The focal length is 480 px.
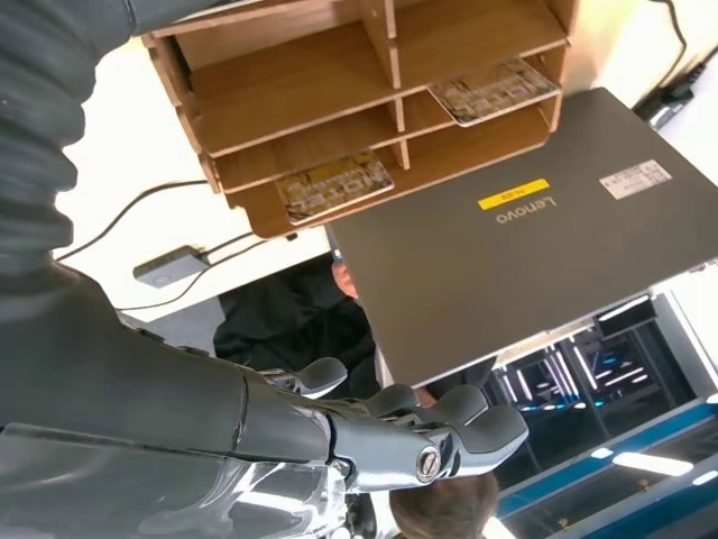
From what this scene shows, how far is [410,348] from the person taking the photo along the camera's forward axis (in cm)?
38.4

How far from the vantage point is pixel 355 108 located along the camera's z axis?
0.772 ft

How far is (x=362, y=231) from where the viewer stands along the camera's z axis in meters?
0.459

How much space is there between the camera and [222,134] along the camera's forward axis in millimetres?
233

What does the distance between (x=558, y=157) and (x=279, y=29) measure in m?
0.328

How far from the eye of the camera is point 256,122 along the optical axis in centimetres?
23.5

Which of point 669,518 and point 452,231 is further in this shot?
point 669,518

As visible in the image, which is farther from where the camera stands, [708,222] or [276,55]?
[708,222]

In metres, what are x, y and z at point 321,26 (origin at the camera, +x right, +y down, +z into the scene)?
(-0.019, -0.125, 0.251)

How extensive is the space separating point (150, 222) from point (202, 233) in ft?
0.201

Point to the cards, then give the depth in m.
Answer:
[333,183], 0.243 m

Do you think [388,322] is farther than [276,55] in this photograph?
Yes

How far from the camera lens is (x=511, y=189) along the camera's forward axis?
1.500 ft

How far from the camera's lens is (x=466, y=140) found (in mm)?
284

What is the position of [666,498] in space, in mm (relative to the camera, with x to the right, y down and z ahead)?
(2184, 1621, 3204)

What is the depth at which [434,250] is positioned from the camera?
0.433m

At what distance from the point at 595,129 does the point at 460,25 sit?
11.97 inches

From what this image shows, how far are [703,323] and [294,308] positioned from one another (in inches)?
206.08
